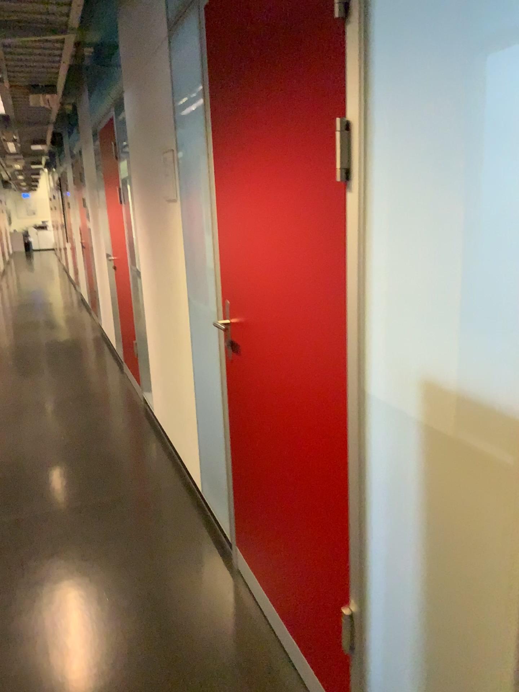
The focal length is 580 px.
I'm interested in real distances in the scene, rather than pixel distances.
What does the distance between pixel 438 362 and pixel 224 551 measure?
5.73 ft

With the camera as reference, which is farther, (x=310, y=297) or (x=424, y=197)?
(x=310, y=297)

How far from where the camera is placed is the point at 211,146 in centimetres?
204

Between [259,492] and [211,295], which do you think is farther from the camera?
[211,295]

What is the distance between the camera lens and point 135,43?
294 cm

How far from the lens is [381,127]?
106 cm

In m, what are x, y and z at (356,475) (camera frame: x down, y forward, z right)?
(0.31, 1.30, 0.22)

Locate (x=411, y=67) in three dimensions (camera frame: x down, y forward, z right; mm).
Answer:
(-450, 955, 253)

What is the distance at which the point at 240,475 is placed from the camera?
2.19 metres

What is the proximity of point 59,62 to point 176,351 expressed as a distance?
1863 millimetres

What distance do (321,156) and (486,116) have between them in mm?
490

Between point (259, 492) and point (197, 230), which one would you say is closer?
point (259, 492)

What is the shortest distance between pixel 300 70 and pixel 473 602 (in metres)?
1.14

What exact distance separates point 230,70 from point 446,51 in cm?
102

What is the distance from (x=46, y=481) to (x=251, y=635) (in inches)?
66.3

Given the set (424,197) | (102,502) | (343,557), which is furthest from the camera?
(102,502)

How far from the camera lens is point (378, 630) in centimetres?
130

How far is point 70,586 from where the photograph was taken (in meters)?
2.29

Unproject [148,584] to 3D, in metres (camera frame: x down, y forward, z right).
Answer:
(0.98, 2.29, -0.44)

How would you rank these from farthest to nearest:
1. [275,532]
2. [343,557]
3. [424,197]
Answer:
[275,532], [343,557], [424,197]

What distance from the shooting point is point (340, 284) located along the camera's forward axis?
124 cm

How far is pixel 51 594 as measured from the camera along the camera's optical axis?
2.25m

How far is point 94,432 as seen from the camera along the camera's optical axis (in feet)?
12.7
